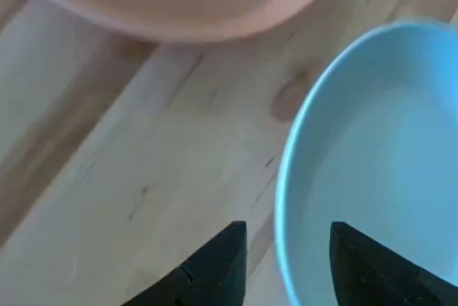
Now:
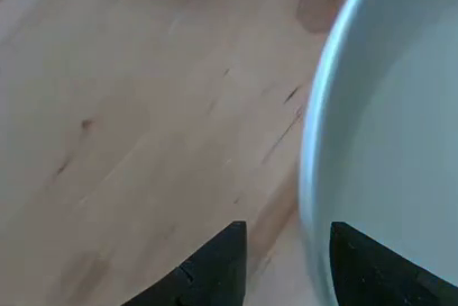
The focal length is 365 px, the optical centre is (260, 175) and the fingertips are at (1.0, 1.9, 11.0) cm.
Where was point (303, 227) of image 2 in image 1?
[277, 256]
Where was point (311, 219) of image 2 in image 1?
[283, 250]
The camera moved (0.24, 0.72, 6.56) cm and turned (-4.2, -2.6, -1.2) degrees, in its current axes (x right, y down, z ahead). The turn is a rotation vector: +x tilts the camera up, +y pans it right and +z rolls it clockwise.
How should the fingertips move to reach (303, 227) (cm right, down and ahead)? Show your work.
Match in image 1: (277, 256)
Lens distortion: small
Corrected for the turn = (277, 256) rotated by (4.2, 2.6, 1.2) degrees = (292, 229)
Shift in x = 292 − 303 = -11 px
Pixels from centre = 292 − 260 = 32 px
Depth = (focal length × move right − pixels from centre × move ahead) / shift = (365 × 0.24 − 32 × 6.56) / (-11) = (87.6 − 209.92) / (-11) = -122.32 / (-11) = 11.1 cm
Right of the camera = (x − centre x) × depth / focal length = (303 − 260) × 11.1 / 365 = 1.3 cm
Down from the camera = (y − centre y) × depth / focal length = (227 − 175) × 11.1 / 365 = 1.6 cm
From the fingertips = (right, down, depth) − fingertips = (1.3, 1.6, 11.1) − (1.0, 1.9, 11.0) = (0.3, -0.3, 0.1) cm
Between the fingers? yes
